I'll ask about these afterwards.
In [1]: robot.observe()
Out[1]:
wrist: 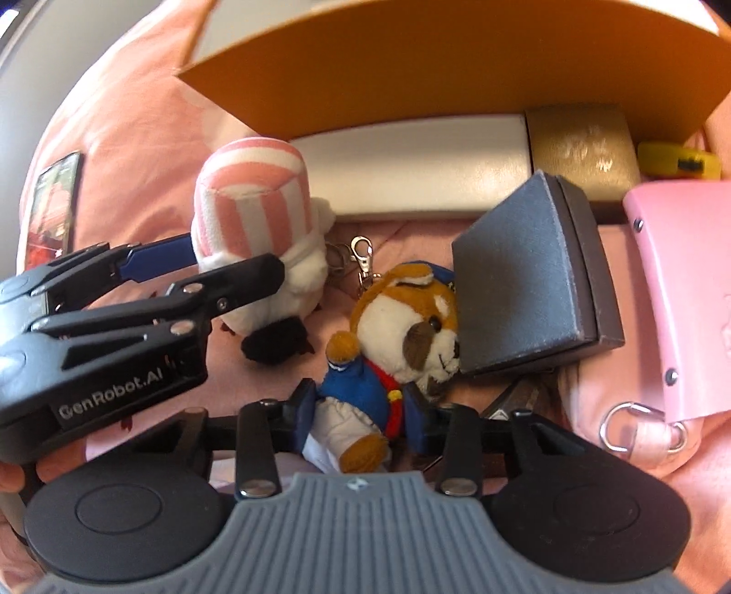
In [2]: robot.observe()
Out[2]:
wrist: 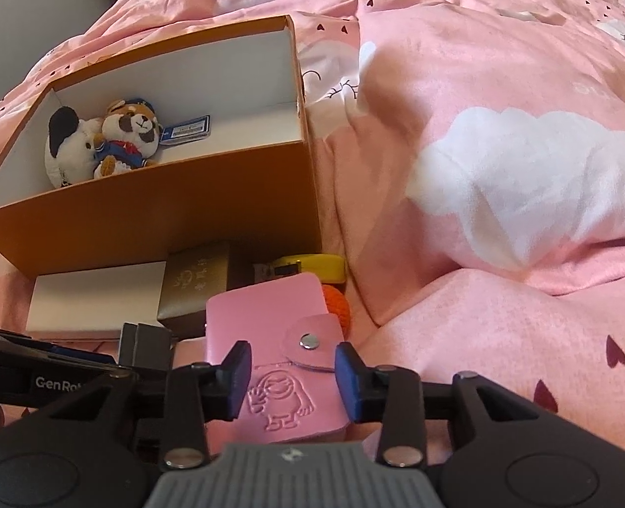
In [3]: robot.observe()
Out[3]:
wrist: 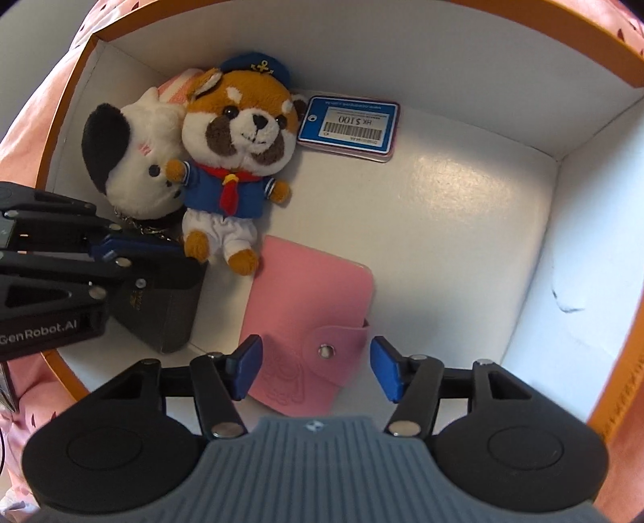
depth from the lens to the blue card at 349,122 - 6.8 in
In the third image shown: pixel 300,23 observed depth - 4.0 in
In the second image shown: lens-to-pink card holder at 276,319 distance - 7.9 in
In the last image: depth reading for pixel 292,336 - 7.3 in
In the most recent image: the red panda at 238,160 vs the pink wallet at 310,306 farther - The pink wallet
